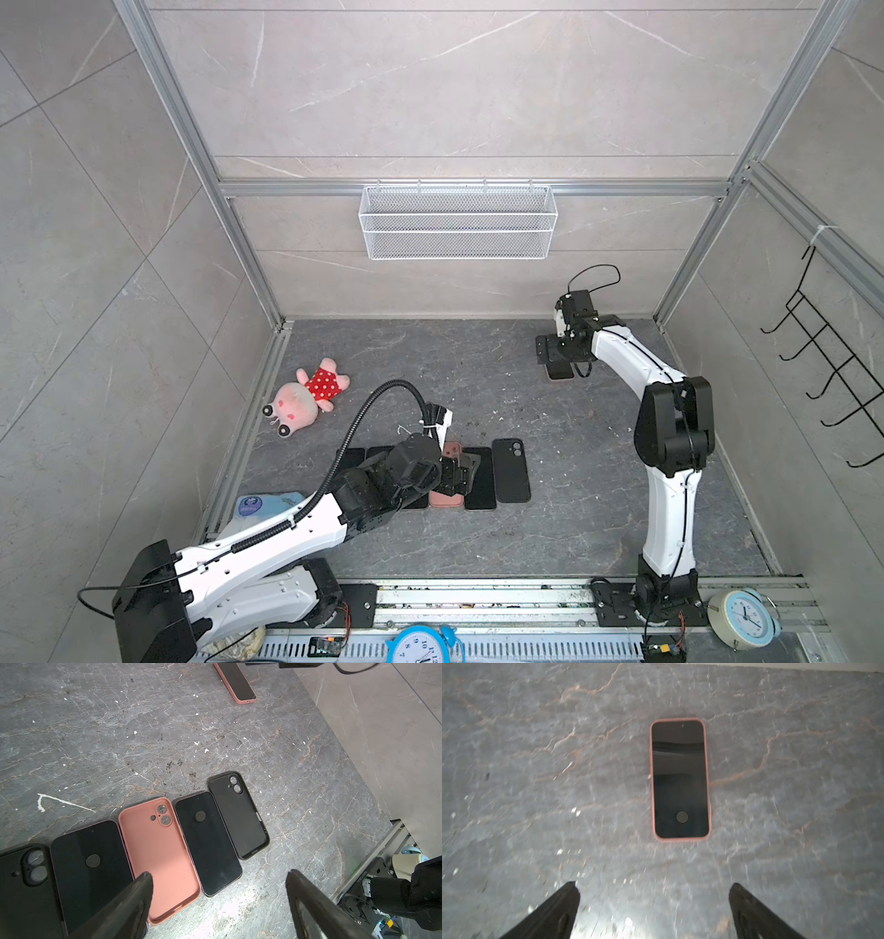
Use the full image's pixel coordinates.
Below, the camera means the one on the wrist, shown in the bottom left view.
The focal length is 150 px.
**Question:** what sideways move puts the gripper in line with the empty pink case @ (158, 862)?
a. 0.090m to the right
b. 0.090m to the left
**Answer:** b

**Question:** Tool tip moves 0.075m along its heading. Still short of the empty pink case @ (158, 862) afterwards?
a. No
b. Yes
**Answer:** b

